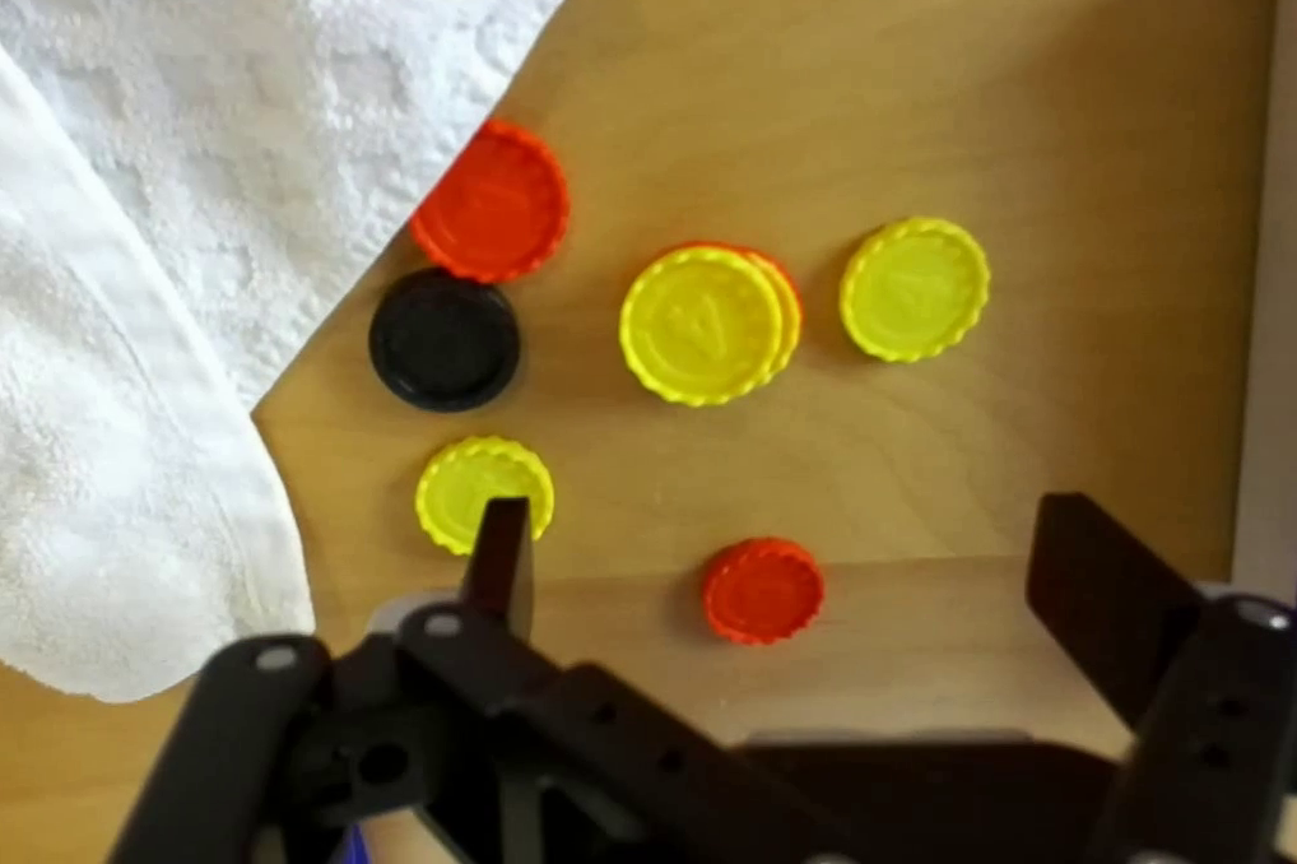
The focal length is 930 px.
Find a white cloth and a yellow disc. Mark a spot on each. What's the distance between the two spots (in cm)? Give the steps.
White cloth: pixel (84, 277), depth ≈ 17.6 cm
Yellow disc: pixel (700, 325), depth ≈ 18.4 cm
Offset in the image plane ≈ 11.7 cm
Depth offset = 18.4 − 17.6 = 0.8 cm
Total distance = √(offset in the image plane² + depth offset²) = √(11.7² + 0.8²) = 11.7 cm
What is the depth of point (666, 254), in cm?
18.6
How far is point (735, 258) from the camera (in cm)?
17.9
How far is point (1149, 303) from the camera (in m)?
0.211
